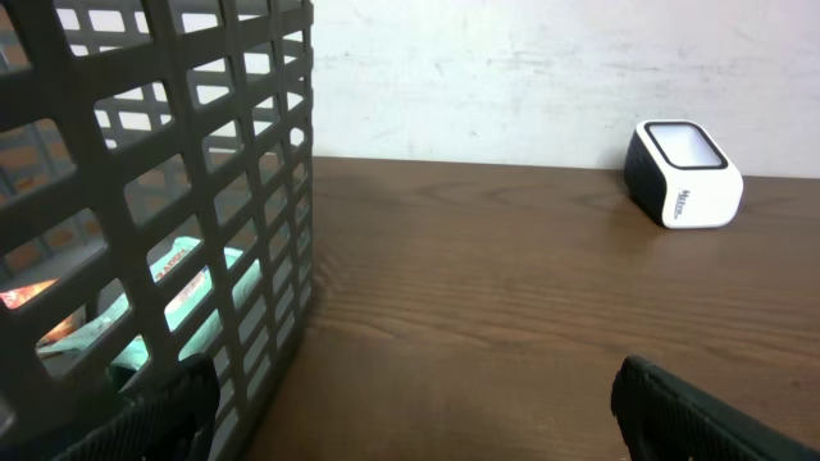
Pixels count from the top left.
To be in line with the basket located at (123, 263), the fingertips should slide 3 in to the left.
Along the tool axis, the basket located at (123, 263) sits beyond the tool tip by 1 in.
